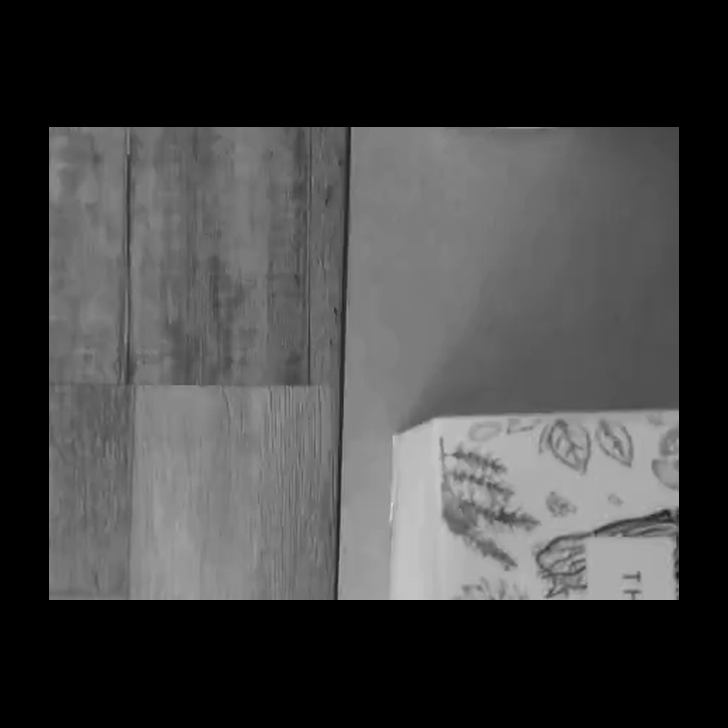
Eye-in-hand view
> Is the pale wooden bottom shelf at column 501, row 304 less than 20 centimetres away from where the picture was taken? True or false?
false
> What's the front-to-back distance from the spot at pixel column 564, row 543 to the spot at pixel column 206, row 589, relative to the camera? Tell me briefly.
24.8 centimetres, approximately.
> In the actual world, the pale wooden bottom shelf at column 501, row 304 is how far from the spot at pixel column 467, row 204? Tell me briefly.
Roughly 4.2 centimetres.
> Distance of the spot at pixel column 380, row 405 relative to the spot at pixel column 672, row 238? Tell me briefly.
Around 13.4 centimetres.
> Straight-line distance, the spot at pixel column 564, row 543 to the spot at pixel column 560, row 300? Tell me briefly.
Somewhere around 20.3 centimetres.
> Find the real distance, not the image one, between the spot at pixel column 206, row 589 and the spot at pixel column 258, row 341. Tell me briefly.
Approximately 11.8 centimetres.
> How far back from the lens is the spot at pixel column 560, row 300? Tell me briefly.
Looks like 33.3 centimetres.
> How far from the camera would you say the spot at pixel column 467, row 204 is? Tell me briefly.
33.7 centimetres or so.
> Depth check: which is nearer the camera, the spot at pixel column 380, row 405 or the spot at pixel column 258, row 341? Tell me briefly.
Closer: the spot at pixel column 380, row 405
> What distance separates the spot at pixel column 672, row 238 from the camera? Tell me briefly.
33.7 centimetres or so.
